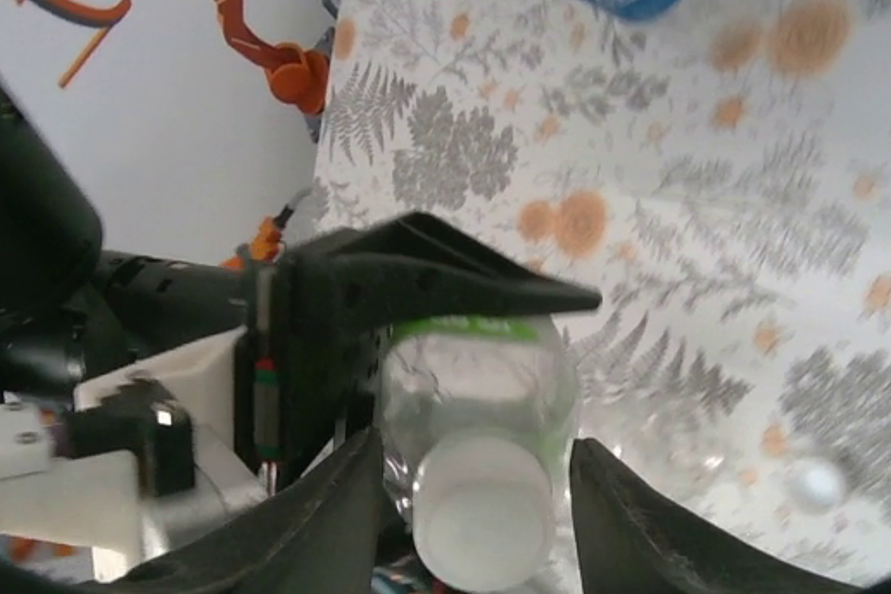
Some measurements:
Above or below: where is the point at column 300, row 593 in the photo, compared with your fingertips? below
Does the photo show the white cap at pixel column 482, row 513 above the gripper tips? no
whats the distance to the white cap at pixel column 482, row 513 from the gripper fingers 1.4 centimeters
